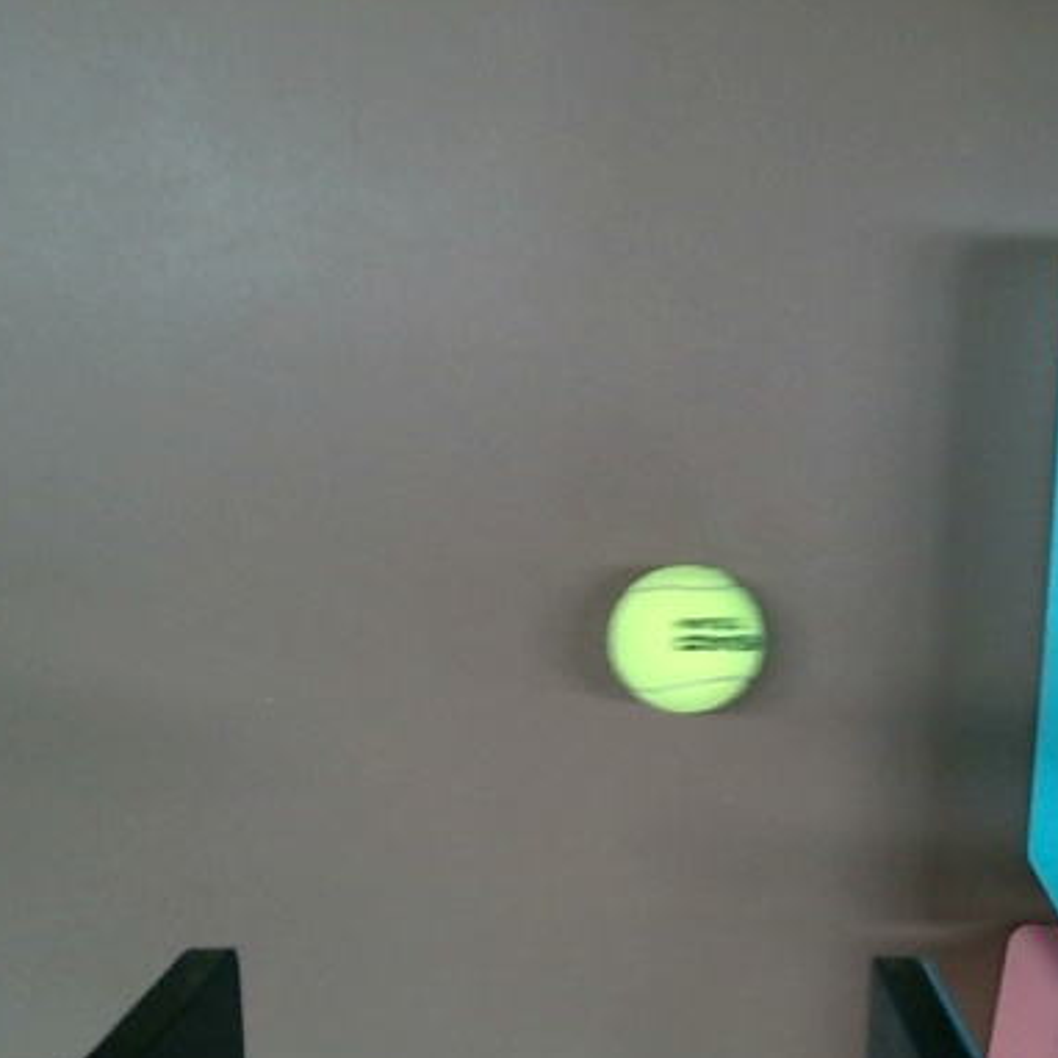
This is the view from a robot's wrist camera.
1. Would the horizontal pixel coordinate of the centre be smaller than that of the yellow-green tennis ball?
yes
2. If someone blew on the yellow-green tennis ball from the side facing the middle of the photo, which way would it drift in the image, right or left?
right
